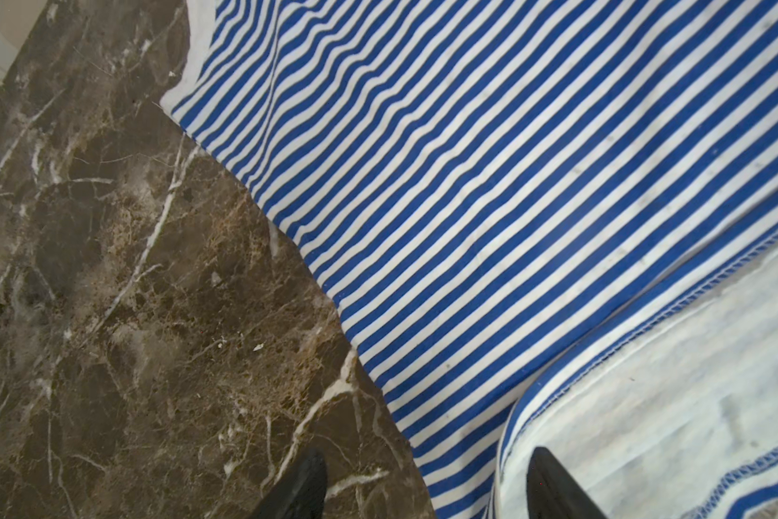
**How far away from the viewer does the striped cloth at column 510, row 166 sit? Give it in cm.**
15.0 centimetres

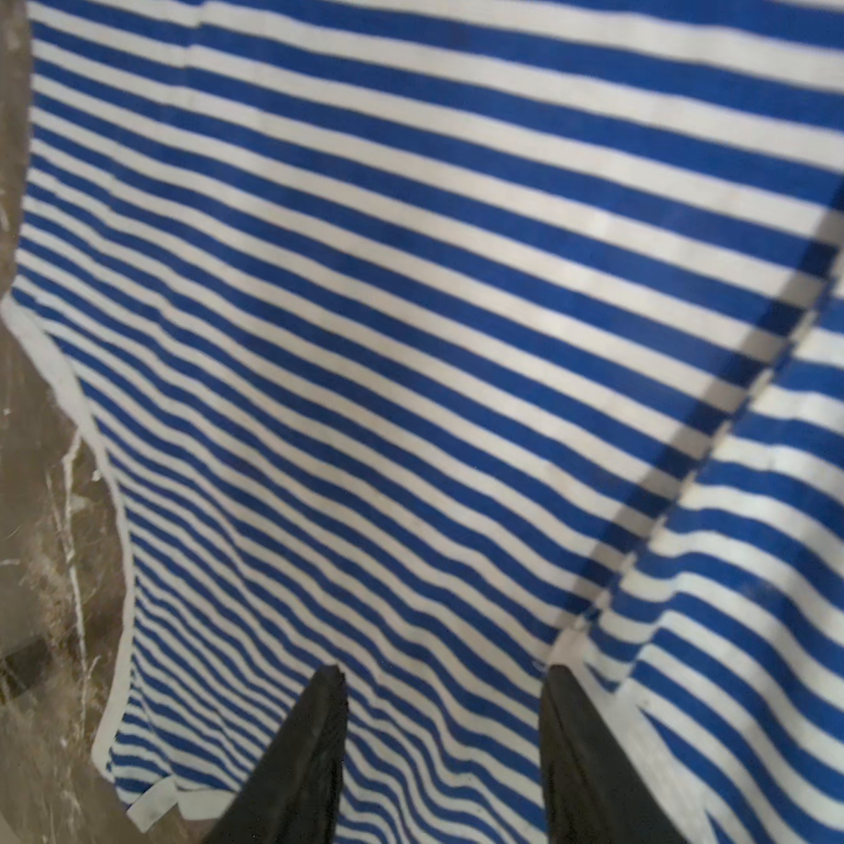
**How far away from the viewer does the striped cloth at column 427, row 256 sit? Give it in cm.**
10.6 centimetres

